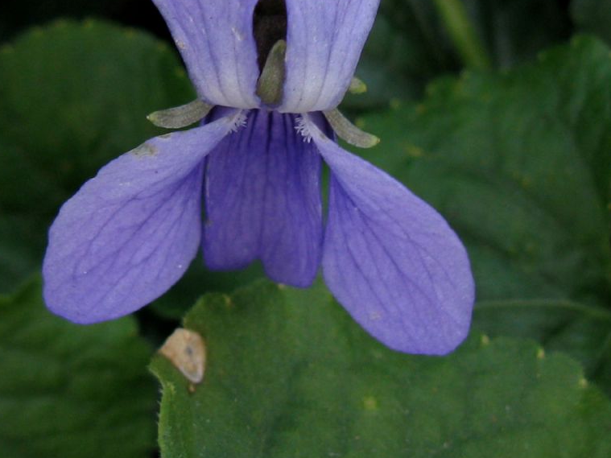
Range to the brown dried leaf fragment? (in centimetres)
8.1 cm.
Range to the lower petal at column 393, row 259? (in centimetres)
7.2 cm.
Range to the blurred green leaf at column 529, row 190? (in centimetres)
9.7 cm.
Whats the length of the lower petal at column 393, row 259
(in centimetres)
1.3 cm.
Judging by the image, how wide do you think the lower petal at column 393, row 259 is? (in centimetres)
0.7 cm.
